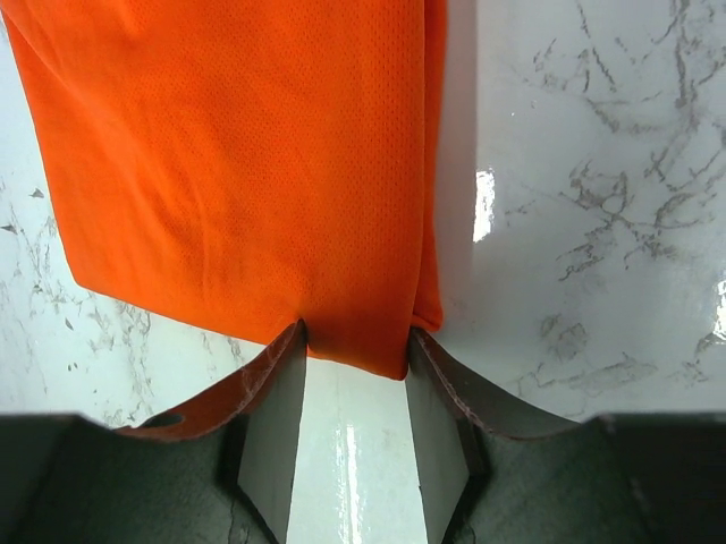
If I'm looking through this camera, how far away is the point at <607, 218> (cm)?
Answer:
about 11.1 cm
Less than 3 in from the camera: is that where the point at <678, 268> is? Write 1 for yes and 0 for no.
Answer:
0
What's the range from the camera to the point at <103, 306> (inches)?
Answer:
about 10.8 in
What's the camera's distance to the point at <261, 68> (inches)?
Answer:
about 5.5 in
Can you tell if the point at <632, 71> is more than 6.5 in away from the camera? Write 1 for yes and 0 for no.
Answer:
0
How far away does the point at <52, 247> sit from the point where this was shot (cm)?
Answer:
about 29.4 cm
